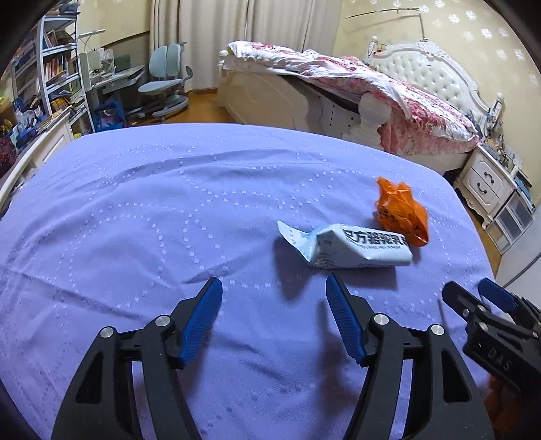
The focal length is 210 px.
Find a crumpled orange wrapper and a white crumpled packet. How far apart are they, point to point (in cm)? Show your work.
Crumpled orange wrapper: pixel (402, 210), depth ≈ 13.7 cm
White crumpled packet: pixel (351, 246), depth ≈ 12.3 cm
Offset in the image plane ≈ 5.6 cm
Depth offset = 13.7 − 12.3 = 1.4 cm
Distance = √(offset in the image plane² + depth offset²) = √(5.6² + 1.4²) = 5.8 cm
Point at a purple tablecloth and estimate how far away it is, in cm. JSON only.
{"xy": [135, 202], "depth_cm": 16.0}
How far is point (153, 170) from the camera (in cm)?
19.1
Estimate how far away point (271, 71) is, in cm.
74.2
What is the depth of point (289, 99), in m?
0.762
